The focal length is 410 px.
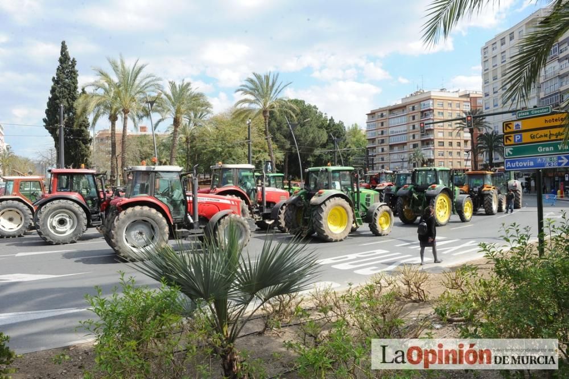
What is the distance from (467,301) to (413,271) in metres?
1.85

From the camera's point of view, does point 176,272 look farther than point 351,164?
No

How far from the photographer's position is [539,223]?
5828 millimetres

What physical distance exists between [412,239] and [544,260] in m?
9.05

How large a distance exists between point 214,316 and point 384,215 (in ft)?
34.0

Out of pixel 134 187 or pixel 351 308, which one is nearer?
pixel 351 308

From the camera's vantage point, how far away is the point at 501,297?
3.30 m

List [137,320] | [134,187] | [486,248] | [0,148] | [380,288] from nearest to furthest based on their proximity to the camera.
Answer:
[137,320] → [486,248] → [380,288] → [134,187] → [0,148]

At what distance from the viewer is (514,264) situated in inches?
132

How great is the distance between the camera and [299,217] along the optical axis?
12.7m

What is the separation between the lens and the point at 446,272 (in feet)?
20.4

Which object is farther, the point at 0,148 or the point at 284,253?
the point at 0,148

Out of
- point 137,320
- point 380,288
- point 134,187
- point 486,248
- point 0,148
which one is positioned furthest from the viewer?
point 0,148

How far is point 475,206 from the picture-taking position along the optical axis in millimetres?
19797

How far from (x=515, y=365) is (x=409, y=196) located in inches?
533

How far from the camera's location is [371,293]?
4043mm

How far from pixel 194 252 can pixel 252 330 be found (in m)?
1.92

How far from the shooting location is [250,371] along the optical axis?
10.1 feet

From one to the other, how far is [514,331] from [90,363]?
364 cm

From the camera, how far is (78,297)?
21.2 ft

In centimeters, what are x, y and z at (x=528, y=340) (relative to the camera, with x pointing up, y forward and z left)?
(-108, 296, -174)

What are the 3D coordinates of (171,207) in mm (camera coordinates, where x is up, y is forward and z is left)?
(-434, 10055, 2737)

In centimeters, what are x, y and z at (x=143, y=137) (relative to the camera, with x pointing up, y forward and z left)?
(860, 6856, 2327)
